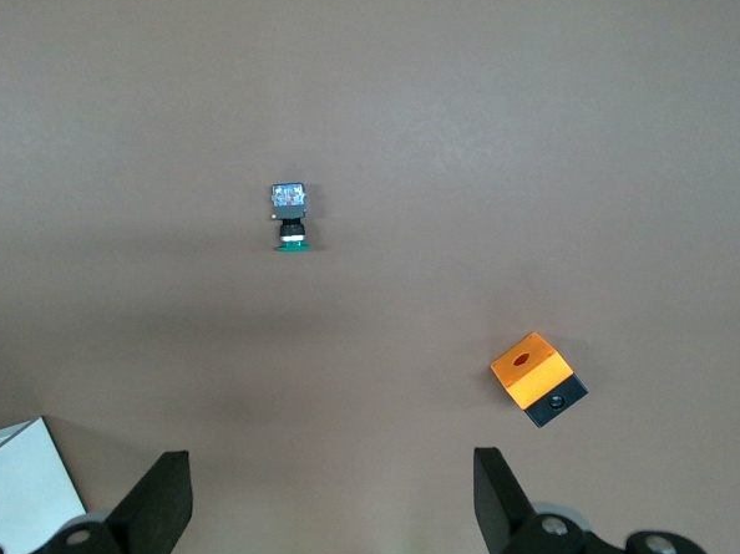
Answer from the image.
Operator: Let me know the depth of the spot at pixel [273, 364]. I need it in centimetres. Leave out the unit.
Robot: 61.0
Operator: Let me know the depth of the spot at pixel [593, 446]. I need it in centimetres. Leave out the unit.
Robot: 64.1
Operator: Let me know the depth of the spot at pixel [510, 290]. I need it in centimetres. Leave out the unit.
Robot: 59.6
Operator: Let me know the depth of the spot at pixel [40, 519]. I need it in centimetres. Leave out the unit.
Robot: 56.3
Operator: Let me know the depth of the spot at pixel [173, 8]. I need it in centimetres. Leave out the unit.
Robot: 52.5
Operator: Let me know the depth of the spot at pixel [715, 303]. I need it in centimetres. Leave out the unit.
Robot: 60.3
